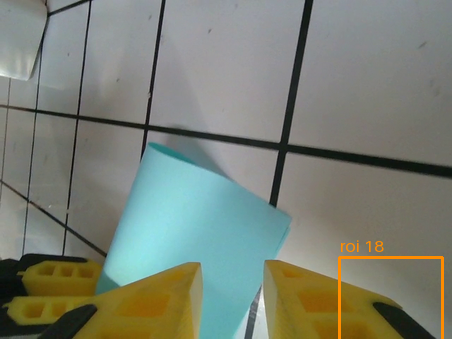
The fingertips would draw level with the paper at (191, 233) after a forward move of 2 inches.
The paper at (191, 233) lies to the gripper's left.
